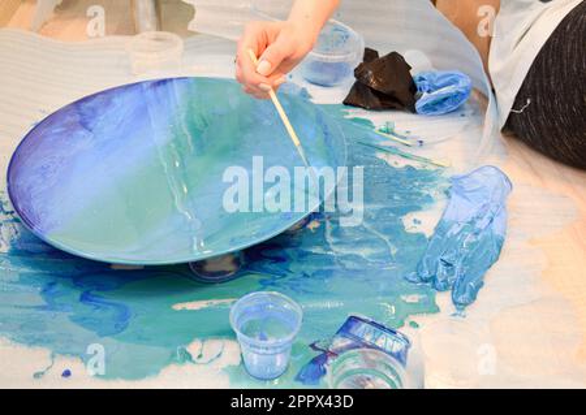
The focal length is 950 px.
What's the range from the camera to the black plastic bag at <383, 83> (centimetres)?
about 152.6cm
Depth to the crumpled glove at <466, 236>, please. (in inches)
about 49.1in
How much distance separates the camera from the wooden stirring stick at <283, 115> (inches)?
about 47.4in
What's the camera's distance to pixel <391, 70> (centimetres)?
about 154.2cm
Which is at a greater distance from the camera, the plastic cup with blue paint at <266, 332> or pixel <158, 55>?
pixel <158, 55>
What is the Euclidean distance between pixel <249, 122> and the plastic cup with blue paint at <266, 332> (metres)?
about 0.364m
